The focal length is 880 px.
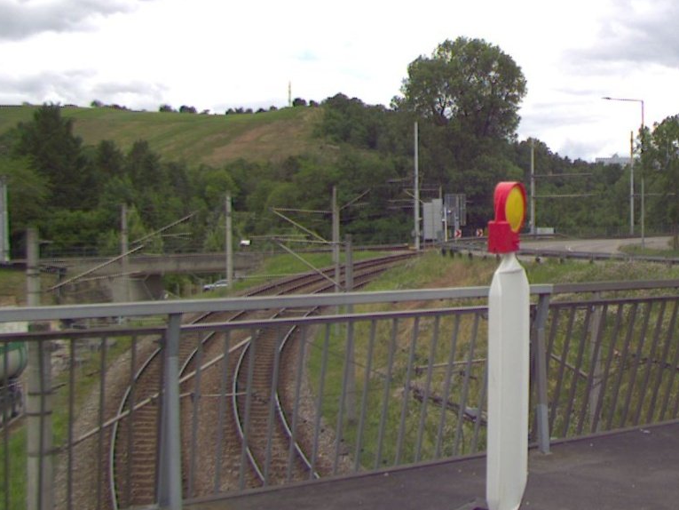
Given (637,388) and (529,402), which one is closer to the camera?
(637,388)

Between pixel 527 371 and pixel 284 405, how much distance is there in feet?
31.3

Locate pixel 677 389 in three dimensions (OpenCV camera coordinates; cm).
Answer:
(826, 318, 2053)

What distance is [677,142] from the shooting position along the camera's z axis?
55.1m

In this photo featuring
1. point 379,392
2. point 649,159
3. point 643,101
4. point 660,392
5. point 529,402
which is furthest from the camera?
point 643,101

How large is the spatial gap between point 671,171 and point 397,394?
34.5 metres

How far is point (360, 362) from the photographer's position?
3437cm

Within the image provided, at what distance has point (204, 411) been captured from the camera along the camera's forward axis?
101 feet

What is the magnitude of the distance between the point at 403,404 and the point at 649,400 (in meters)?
9.11

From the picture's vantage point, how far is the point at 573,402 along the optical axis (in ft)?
75.3

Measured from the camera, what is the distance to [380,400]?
97.3ft

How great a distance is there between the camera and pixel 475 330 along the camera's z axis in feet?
105

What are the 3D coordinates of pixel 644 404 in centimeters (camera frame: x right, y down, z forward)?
(765, 363, 2118)

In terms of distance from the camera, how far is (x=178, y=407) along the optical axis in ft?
104

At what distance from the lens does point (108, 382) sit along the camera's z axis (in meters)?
34.2

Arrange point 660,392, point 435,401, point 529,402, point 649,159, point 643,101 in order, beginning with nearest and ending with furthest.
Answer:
point 660,392 → point 529,402 → point 435,401 → point 649,159 → point 643,101

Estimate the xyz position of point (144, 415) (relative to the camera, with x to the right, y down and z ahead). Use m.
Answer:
(-6.15, 5.02, 30.49)

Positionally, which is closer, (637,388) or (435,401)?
(637,388)

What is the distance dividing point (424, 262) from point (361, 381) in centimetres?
1806

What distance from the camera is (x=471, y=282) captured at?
1480 inches

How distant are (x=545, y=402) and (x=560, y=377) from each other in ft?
3.24

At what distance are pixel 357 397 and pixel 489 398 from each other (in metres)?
6.11

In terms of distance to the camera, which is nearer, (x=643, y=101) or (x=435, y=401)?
(x=435, y=401)
